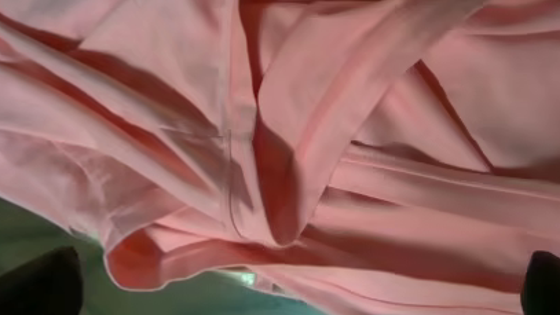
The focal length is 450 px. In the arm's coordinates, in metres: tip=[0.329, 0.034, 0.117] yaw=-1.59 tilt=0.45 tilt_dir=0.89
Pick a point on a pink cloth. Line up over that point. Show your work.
Pink cloth: pixel (354, 114)
Spot straight below the gripper: (393, 163)
Gap right in the picture: about -0.019 m
Gap up in the picture: about 0.021 m
Picture right, in the arm's axes = (cos(yaw), sin(yaw)) = (cos(-1.59), sin(-1.59)) = (-0.019, -1.000)
Picture up, in the arm's axes = (-sin(yaw), cos(yaw)) = (1.000, -0.019)
Move = gap right * picture right + gap up * picture up = -0.019 * (-0.019, -1.000) + 0.021 * (1.000, -0.019) = (0.021, 0.019) m
Target = tip + move = (0.329, 0.034) + (0.021, 0.019) = (0.350, 0.053) m
Length of the move = sqrt(0.021^2 + 0.019^2) = 0.028 m
Lined up to begin with (within 0.02 m)? 0.028 >= 0.02, so no
